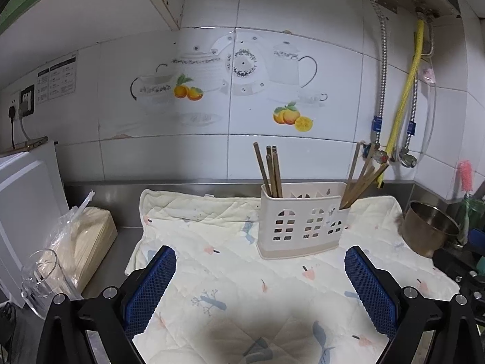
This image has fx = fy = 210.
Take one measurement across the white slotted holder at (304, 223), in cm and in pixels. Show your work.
Actual size ≈ 15.6 cm
Edge pixels: (302, 183), (303, 255)
Size in the image = √((303 - 302)² + (255 - 183)²) = 72 px
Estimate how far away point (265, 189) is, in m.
0.364
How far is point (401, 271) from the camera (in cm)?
37.3
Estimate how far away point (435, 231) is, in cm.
37.2
